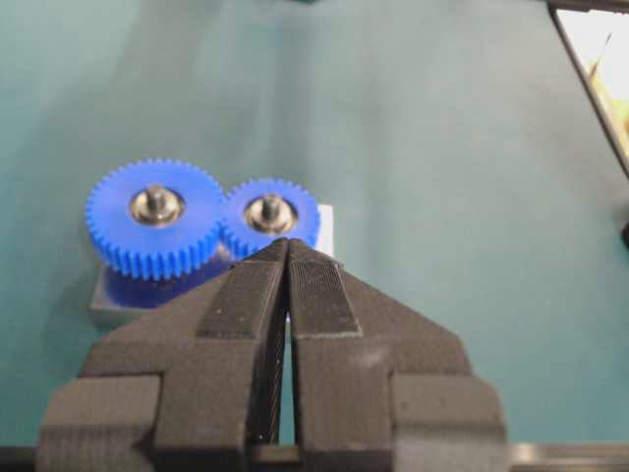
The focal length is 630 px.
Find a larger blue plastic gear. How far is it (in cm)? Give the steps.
Pixel: (141, 251)
Opposite edges: (86, 220), (218, 220)
Apparent size = 218 − 86 = 132 px
Real size ≈ 7.5 cm
Depth = focal length × real size / apparent size = 630 × 7.5 / 132 = 35.8 cm
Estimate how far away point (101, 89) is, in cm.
54.3
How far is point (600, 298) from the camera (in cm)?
43.8
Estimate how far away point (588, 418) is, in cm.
37.6
